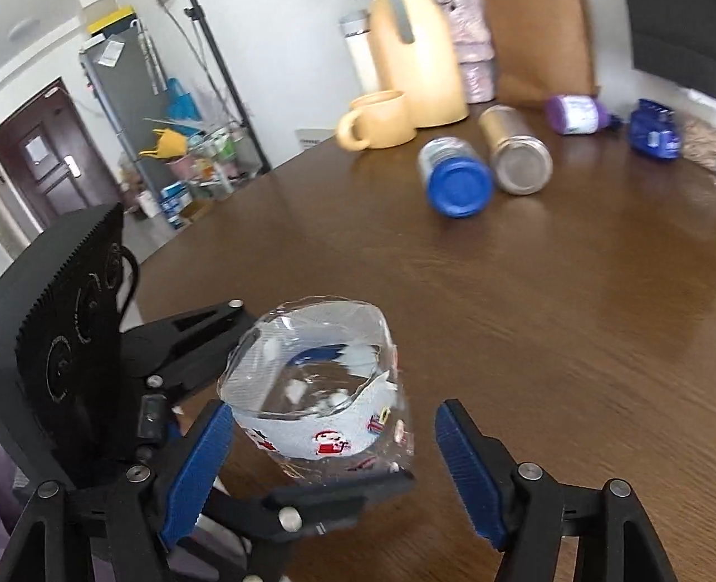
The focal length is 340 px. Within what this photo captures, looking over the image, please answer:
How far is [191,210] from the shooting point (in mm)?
1999

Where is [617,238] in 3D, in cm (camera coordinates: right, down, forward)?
(23.8, -5.1, 24.5)

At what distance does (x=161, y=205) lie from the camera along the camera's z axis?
2301 mm

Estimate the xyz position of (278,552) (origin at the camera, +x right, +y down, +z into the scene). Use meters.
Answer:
(-0.024, 0.084, 0.085)

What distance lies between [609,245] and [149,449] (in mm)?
346

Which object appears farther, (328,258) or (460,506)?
(328,258)

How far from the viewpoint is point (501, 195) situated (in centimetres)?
32.8

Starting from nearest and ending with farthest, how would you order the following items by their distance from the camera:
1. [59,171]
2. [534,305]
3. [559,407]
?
1. [559,407]
2. [534,305]
3. [59,171]

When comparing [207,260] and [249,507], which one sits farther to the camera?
[207,260]

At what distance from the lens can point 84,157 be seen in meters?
2.69

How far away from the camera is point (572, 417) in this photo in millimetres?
158

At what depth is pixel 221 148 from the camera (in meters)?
1.50

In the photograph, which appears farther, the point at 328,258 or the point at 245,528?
the point at 328,258

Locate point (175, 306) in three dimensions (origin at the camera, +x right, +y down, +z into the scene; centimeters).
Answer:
(-20.1, 1.5, 33.8)

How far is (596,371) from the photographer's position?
17.2 cm

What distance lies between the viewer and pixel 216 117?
1763 millimetres

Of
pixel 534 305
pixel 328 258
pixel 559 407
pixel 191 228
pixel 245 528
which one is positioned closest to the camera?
pixel 245 528

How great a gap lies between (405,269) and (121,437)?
0.776ft

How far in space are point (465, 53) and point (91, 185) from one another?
4.07 metres

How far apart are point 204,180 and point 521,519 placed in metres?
2.17

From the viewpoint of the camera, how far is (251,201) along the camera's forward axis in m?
0.48

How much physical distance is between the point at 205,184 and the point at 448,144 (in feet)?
6.44

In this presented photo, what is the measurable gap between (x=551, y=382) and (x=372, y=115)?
42.9 cm
